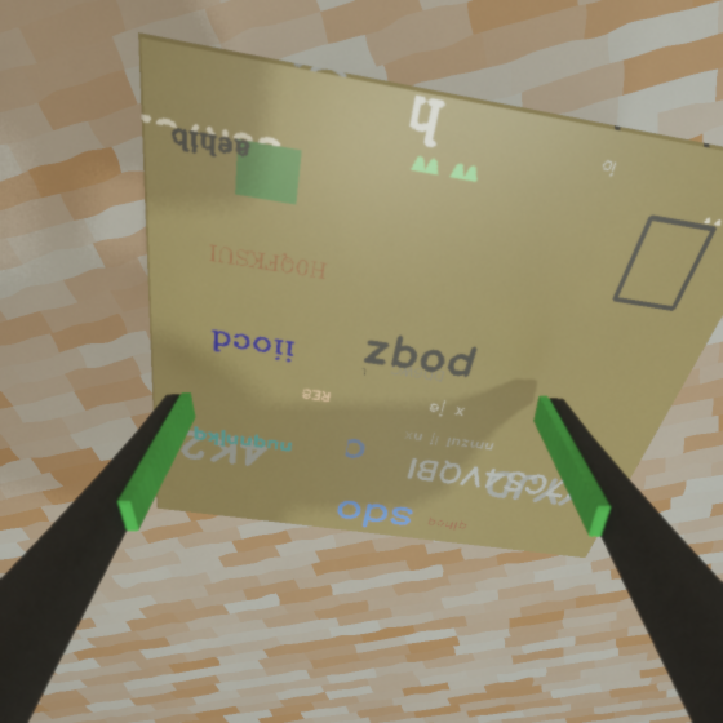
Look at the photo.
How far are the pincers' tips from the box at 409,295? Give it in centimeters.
about 3 cm

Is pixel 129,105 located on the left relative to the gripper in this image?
yes

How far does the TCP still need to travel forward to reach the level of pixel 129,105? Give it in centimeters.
about 10 cm

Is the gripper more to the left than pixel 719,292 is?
yes

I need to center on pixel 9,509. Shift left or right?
left

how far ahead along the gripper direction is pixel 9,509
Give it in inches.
about 4 in

